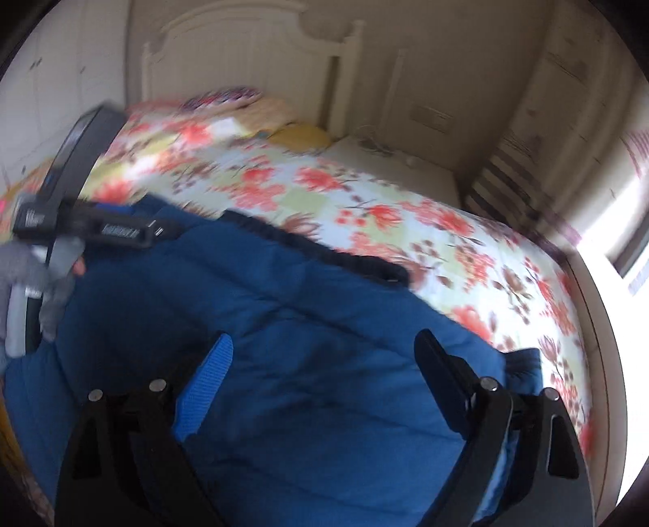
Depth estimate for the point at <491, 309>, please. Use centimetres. 24.7
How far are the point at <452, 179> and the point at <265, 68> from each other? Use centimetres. 95.5
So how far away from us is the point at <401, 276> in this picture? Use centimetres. 21.9
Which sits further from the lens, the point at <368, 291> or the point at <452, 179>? point at <452, 179>
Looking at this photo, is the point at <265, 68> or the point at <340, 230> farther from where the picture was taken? point at <265, 68>
